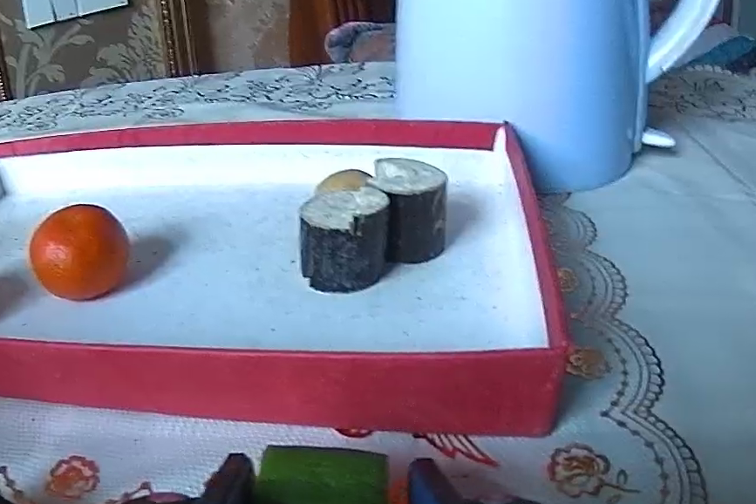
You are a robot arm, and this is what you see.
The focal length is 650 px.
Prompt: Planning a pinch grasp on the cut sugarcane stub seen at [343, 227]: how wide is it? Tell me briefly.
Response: roughly 3.4 cm

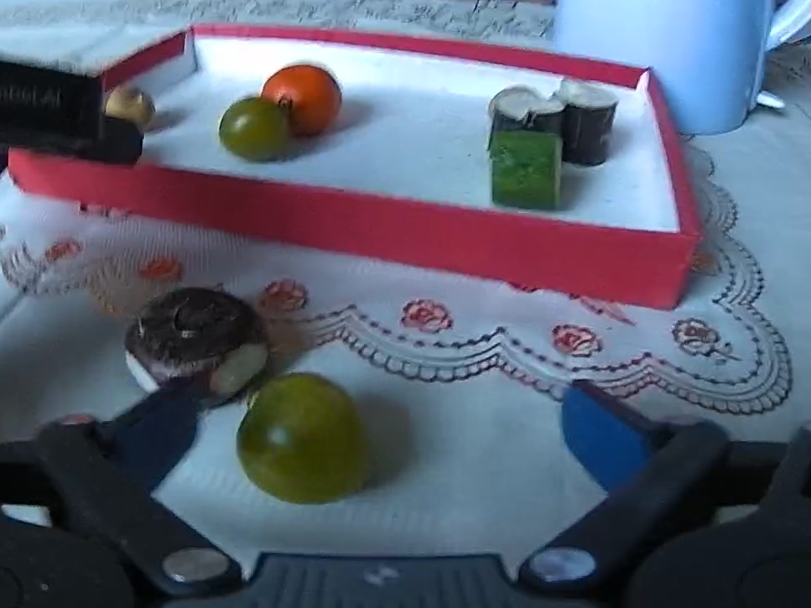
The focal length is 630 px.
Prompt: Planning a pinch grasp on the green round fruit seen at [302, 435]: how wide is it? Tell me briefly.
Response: roughly 3.3 cm

